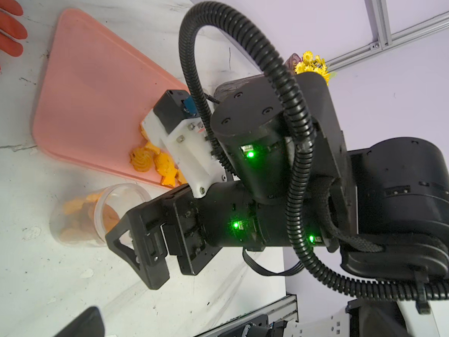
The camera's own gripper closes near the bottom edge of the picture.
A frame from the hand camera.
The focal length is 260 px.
the pink tray at (103, 87) lateral offset from the jaws: Left by 21 cm
the pink tray at (103, 87) distance from viewpoint: 41 cm
Wrist image vertical direction from the gripper axis for the pink tray at (103, 87): Up
